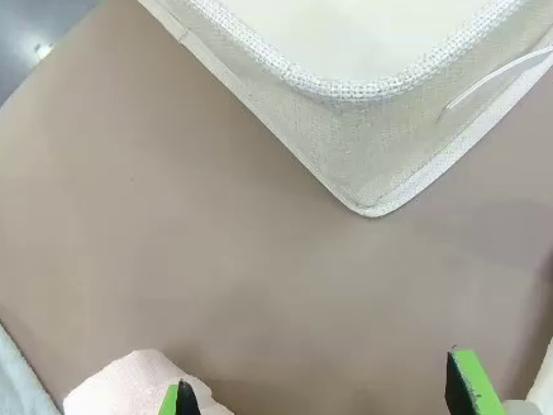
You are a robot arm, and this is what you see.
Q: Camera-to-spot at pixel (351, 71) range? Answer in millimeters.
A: Approx. 257 millimeters
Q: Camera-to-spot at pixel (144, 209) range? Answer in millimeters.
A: Approx. 251 millimeters
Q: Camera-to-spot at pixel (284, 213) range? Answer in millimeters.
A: Approx. 248 millimeters
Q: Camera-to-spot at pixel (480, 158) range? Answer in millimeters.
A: Approx. 251 millimeters
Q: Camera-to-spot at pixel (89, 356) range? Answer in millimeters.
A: Approx. 236 millimeters
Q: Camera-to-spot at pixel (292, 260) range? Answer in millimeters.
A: Approx. 243 millimeters
